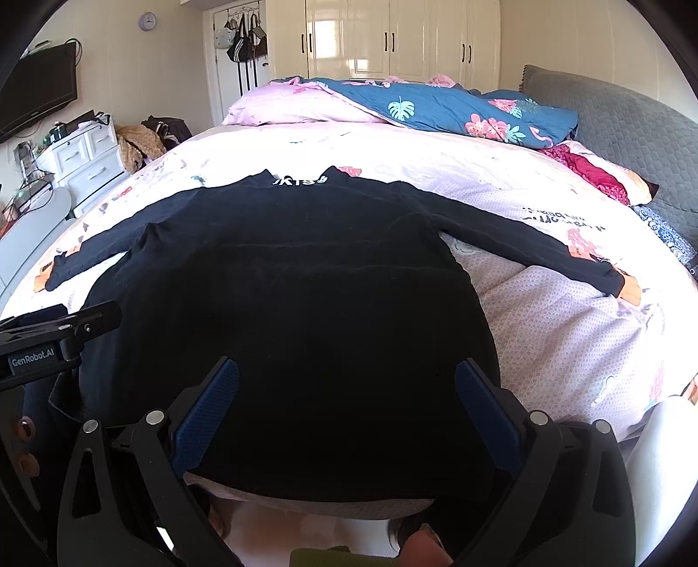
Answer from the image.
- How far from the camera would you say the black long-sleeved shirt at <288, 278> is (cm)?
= 23.8
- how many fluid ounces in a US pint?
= 16 US fl oz
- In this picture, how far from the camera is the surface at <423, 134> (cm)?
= 85.6
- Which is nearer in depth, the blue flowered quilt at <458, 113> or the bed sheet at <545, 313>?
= bed sheet
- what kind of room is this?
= It's a bedroom, with a large bed, wardrobes and a wall-mounted TV.
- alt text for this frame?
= A black long-sleeved top with orange cuffs laid out flat in front of a robot gripper.
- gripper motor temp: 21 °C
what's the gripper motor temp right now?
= 21 °C
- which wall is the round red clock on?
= It's not red, it's purplish-grey; it's on the back wall, at left.
